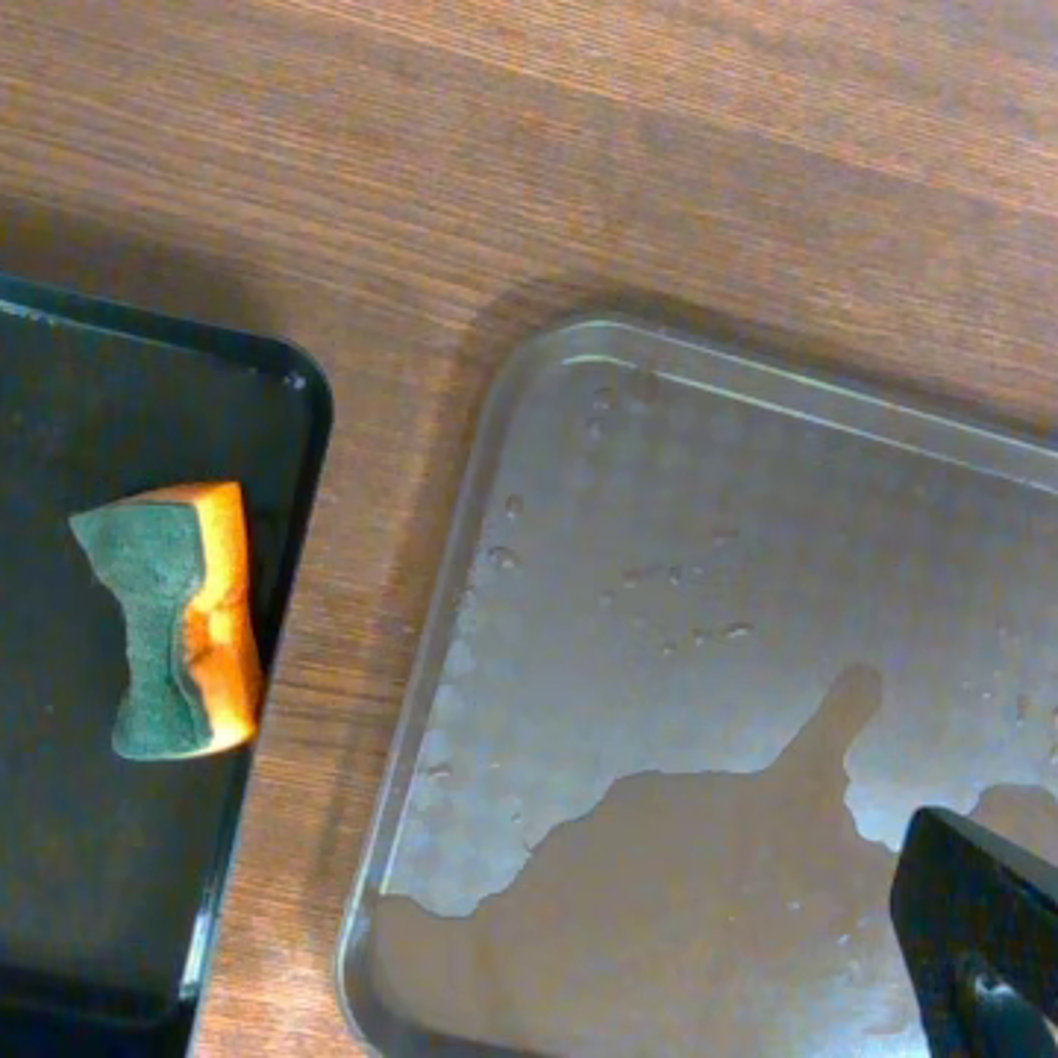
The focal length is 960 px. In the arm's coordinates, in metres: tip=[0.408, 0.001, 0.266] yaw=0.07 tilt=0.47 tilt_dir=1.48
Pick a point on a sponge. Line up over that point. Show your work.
Sponge: pixel (166, 542)
Where the gripper would land: (368, 620)
Offset right in the picture ≈ -0.069 m
Offset up in the picture ≈ 0.030 m
Picture right, in the arm's axes = (cos(yaw), sin(yaw)) = (cos(0.07), sin(0.07)) = (0.998, 0.070)
Picture up, in the arm's axes = (-sin(yaw), cos(yaw)) = (-0.070, 0.998)
Move = offset right × picture right + offset up × picture up = -0.069 × (0.998, 0.070) + 0.030 × (-0.070, 0.998) = (-0.071, 0.025) m
Target = tip + move = (0.408, 0.001) + (-0.071, 0.025) = (0.337, 0.026) m
Length of the move = √((-0.071)² + 0.025²) = 0.075 m
Lined up before moving (within 0.02 m)? 0.075 ≥ 0.02, so no
